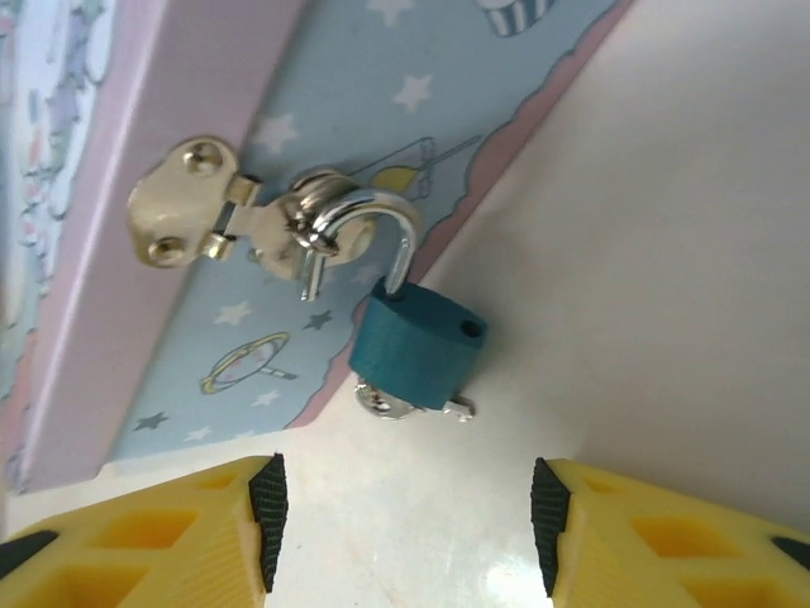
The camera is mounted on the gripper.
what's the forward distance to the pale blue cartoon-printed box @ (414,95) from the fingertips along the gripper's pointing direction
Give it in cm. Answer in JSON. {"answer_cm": 2}
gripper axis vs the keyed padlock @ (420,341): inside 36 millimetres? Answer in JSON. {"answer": true}
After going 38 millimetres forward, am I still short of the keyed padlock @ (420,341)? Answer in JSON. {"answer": false}
